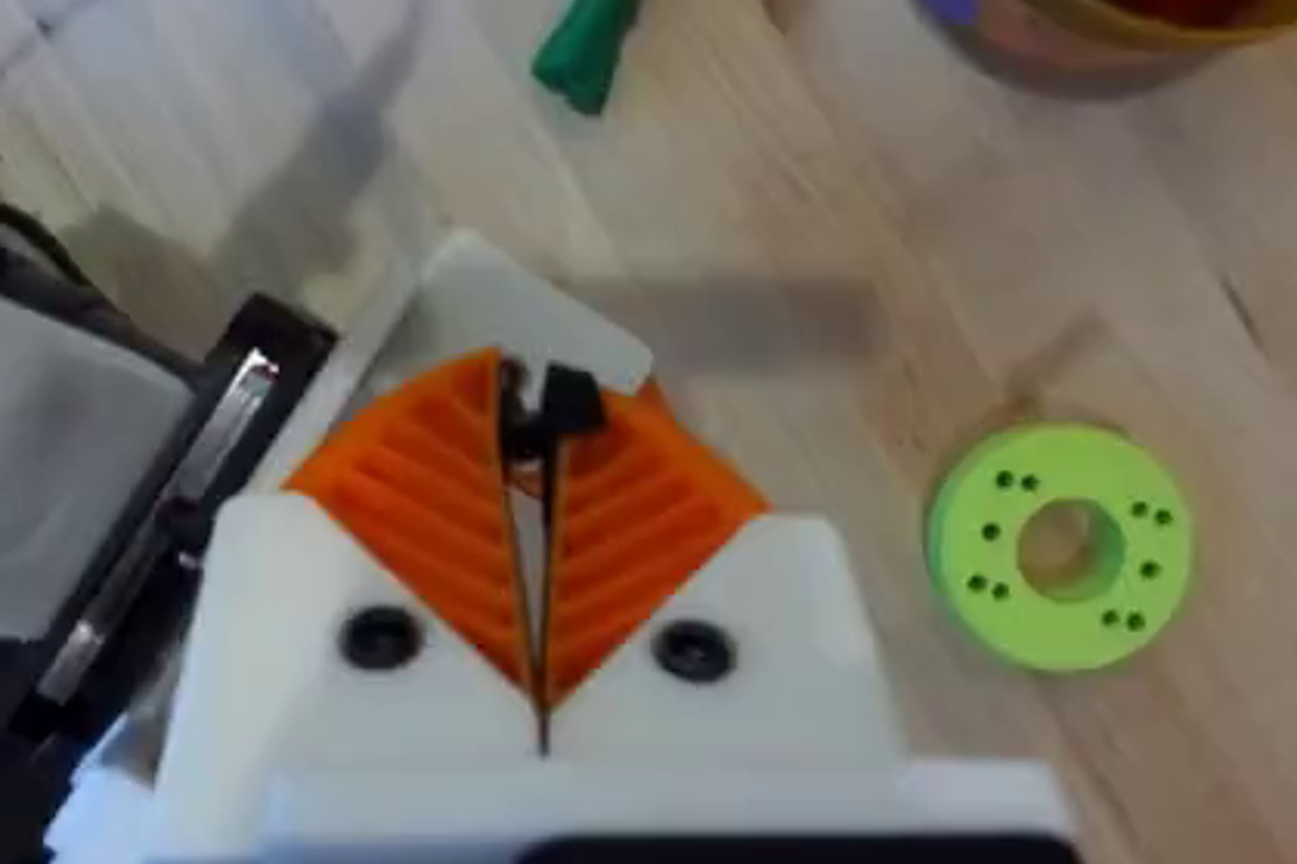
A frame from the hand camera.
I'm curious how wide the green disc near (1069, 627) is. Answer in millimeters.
90 mm.
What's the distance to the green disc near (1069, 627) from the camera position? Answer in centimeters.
39.8 cm.
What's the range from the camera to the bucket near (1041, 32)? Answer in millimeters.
349 mm.
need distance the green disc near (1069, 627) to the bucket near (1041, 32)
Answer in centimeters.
20.5 cm.
